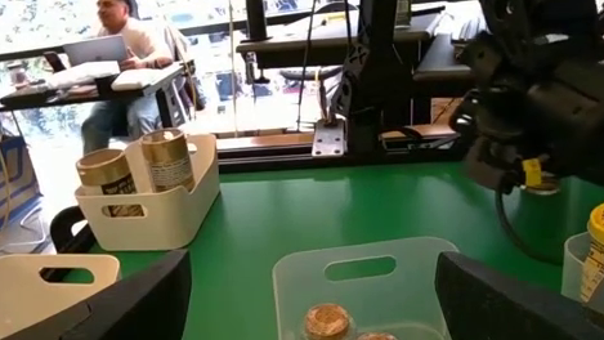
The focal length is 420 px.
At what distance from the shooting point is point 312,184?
62.1 centimetres

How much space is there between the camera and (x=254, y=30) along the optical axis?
3.539 feet

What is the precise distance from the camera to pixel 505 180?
440mm

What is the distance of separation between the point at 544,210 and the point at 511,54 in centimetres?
21.9

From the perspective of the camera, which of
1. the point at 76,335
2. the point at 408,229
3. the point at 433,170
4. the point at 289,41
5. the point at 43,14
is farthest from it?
the point at 43,14

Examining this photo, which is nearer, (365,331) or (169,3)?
(365,331)

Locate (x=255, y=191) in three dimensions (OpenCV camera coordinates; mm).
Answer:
(-71, 32, 616)

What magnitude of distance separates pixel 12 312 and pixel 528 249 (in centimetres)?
51.1

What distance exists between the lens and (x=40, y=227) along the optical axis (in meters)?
2.365

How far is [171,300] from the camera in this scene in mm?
87

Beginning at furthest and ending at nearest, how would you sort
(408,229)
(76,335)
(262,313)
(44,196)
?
(44,196)
(408,229)
(262,313)
(76,335)

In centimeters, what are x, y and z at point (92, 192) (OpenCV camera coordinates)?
(-24.0, 2.5, 45.3)

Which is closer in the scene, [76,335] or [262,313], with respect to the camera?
[76,335]

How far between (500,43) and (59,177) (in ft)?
10.631

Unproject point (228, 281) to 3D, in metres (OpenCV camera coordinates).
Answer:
(-0.079, 0.118, 0.431)

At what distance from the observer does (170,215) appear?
0.463 metres

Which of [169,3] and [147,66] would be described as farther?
[169,3]

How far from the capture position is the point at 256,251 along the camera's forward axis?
47.6 centimetres

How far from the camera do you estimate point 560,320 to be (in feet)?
0.231

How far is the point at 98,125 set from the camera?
6.999 ft

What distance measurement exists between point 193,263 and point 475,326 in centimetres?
41.6

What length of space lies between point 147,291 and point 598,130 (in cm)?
37.7

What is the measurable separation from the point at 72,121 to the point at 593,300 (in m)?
3.485
